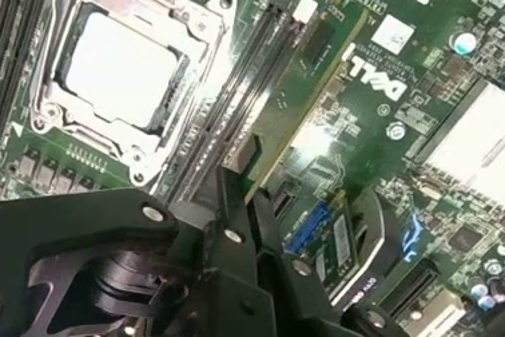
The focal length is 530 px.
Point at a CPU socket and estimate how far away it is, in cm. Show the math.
Location: (130, 55)
Opposite edges: (52, 15), (206, 99)
Size in pixels = √((206 − 52)² + (99 − 15)²) = 175 px
True size ≈ 7.7 cm
Depth = focal length × true size ÷ size in pixels = 530 × 7.7 ÷ 175 = 23.3 cm
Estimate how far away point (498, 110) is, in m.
0.215
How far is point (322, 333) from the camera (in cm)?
10.2
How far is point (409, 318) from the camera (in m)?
0.284
